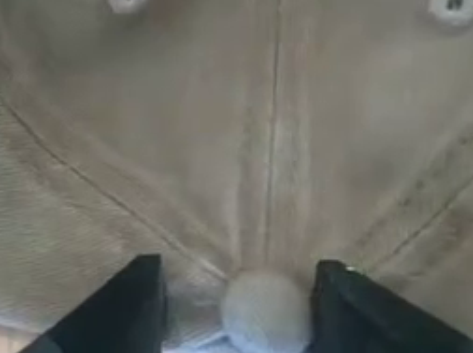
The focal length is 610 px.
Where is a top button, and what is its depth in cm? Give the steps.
Position in the image: (264, 305)
Opposite edges: (223, 317), (309, 317)
Size in the image = 309 - 223 = 86 px
Real size ~ 1.4 cm
Distance = focal length * real size / size in the image = 610 * 1.4 / 86 = 9.9 cm
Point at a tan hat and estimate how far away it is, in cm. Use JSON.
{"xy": [264, 68], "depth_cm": 11.8}
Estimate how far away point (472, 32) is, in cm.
12.2
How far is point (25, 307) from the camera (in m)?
0.107
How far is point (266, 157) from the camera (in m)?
0.111
